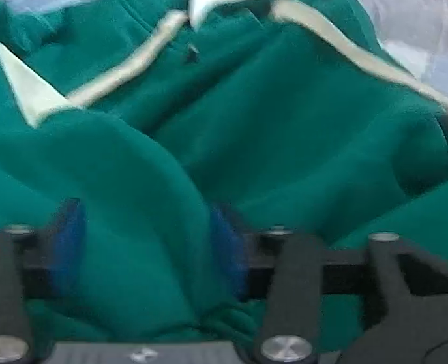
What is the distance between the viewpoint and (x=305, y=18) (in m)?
0.30

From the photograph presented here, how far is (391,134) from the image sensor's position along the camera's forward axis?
23.6 centimetres

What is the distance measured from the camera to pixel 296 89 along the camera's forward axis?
287 mm

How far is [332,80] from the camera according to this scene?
0.29 meters

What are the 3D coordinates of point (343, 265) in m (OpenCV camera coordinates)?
(0.024, 0.017, 0.094)

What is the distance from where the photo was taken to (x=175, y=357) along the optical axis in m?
0.06

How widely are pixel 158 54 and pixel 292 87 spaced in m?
0.14

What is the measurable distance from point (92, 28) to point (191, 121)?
212mm

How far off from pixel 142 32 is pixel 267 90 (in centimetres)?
16.9

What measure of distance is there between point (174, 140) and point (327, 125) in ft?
0.29

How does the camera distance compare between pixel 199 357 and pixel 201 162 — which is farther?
pixel 201 162

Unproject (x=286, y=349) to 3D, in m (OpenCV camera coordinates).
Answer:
(0.009, 0.023, 0.064)

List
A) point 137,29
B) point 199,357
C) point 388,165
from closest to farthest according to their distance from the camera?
point 199,357
point 388,165
point 137,29

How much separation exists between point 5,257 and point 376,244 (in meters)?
0.07

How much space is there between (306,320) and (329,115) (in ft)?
0.72

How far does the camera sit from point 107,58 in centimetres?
38.5

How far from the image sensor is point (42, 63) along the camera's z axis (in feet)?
1.39

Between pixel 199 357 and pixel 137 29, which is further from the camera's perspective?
pixel 137 29

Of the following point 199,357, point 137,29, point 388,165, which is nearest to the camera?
point 199,357

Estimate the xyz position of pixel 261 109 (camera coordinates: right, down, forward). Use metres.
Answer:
(0.022, -0.042, 0.279)

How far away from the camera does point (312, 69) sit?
293mm

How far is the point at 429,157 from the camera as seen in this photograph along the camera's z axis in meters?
0.24
